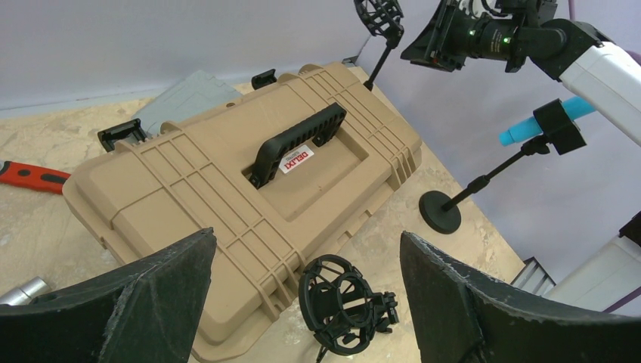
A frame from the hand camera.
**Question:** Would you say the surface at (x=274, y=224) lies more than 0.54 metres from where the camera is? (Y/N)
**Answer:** N

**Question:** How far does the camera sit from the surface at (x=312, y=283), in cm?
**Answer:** It's roughly 33.0 centimetres from the lens.

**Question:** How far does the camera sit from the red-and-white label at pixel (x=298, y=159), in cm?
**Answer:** Around 42.5 centimetres.

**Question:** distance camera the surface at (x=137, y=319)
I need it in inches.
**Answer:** The depth is 3.3 inches.

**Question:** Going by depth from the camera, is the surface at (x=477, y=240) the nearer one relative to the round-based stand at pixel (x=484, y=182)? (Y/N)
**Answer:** N

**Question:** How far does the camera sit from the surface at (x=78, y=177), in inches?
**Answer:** About 11.7 inches from the camera.

